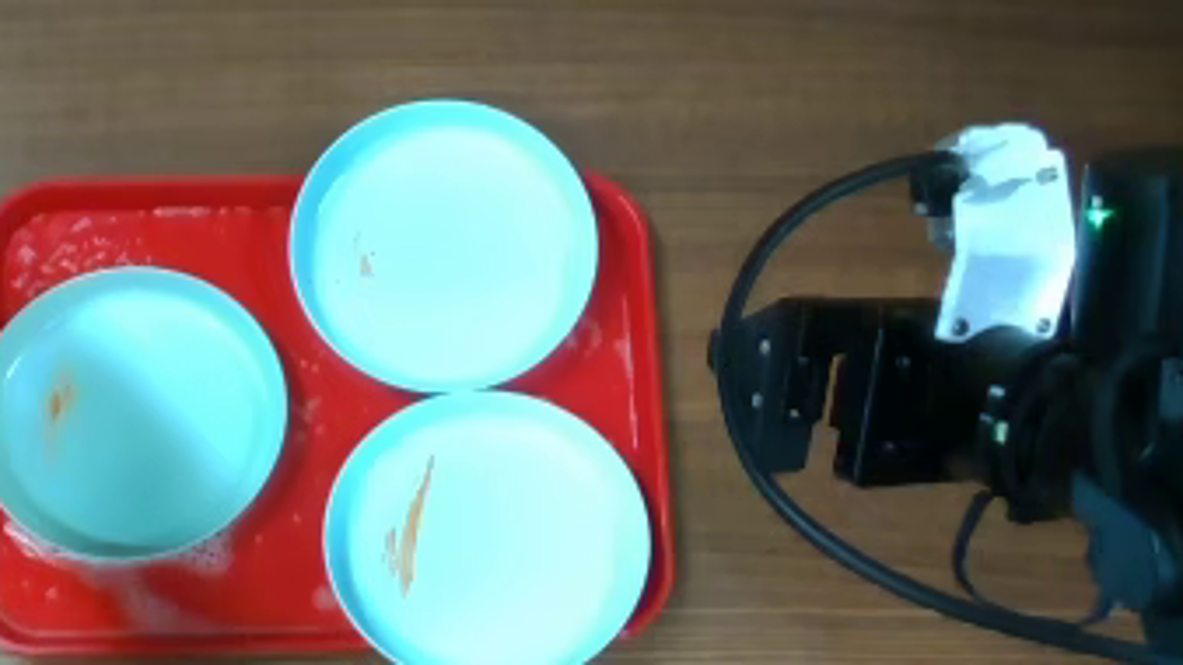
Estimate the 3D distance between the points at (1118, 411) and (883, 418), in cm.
8.7
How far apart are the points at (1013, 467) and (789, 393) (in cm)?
8.2
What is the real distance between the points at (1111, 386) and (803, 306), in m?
0.109
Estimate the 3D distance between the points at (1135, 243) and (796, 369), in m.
0.130
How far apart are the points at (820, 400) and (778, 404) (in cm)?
1.6
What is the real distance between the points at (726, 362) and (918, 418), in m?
0.089
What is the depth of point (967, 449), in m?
0.572
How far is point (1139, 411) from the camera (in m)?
0.513
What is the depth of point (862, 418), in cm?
58.6
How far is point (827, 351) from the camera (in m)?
0.592
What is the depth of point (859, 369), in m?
0.590
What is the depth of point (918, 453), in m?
0.599
